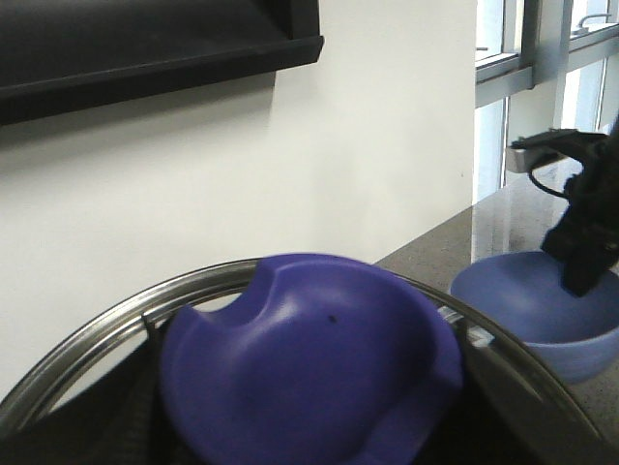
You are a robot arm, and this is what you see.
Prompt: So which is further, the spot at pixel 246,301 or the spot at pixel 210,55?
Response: the spot at pixel 210,55

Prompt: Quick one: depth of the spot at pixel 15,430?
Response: roughly 0.064m

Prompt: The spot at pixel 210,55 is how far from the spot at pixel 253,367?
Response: roughly 0.329m

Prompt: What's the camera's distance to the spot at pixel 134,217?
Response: roughly 0.427m

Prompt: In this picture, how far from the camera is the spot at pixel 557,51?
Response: roughly 1.448m

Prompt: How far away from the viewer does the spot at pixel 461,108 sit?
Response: roughly 0.732m

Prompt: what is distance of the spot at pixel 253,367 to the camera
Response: roughly 0.097m

